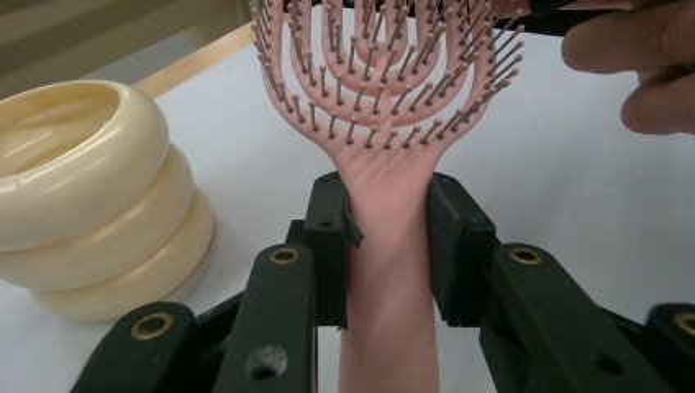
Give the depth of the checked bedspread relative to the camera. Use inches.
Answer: Not in view
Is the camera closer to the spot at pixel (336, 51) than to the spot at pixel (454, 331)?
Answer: Yes
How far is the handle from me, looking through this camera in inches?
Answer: 3.6 inches
